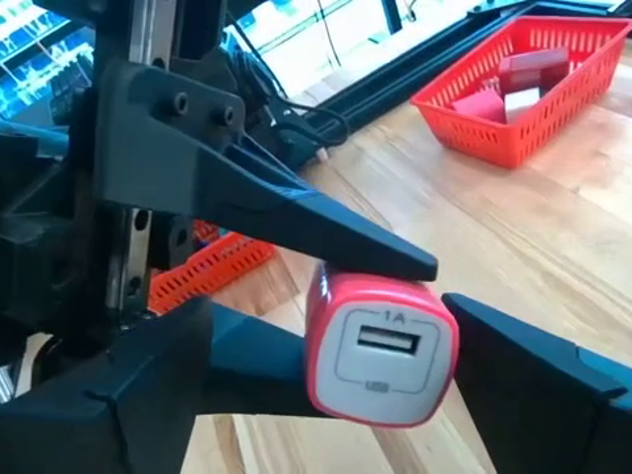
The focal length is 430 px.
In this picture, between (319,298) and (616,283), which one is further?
(616,283)

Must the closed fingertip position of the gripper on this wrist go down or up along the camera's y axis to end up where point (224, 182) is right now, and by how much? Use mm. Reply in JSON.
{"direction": "up", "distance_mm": 31}

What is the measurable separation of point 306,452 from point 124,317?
0.672 ft

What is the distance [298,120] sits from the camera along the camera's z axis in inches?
19.83

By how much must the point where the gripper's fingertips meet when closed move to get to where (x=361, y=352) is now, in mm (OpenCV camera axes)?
(4, 5, -23)

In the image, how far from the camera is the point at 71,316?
106mm

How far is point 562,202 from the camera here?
33.5 centimetres

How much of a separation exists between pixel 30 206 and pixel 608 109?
0.44 metres

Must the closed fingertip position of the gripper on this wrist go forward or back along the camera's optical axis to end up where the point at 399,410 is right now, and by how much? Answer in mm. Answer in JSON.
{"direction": "back", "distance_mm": 20}

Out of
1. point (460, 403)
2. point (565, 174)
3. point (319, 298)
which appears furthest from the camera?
point (565, 174)

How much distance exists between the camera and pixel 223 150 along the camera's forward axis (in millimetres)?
124

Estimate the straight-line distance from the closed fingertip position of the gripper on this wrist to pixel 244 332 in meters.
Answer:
0.03

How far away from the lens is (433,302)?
89mm

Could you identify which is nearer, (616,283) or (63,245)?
(63,245)

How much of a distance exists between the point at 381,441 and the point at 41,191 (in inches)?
9.43

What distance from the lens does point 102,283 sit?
0.361 feet

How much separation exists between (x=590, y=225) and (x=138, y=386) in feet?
1.09

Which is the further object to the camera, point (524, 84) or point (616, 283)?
point (524, 84)

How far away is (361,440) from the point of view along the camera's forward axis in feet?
0.88

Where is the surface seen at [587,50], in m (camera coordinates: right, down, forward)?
(0.244, -0.168, 0.393)

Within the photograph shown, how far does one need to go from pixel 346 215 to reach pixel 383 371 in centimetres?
3.7

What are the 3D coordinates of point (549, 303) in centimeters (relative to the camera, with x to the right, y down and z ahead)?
(15.2, 4.3, 28.5)

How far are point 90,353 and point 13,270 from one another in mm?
28

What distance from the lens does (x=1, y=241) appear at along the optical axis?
0.09 m

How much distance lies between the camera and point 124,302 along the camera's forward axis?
11.4cm

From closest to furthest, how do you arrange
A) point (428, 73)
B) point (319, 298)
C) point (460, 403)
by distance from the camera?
point (319, 298), point (460, 403), point (428, 73)

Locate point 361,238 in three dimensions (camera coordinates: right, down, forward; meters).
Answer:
(0.010, 0.000, 0.096)
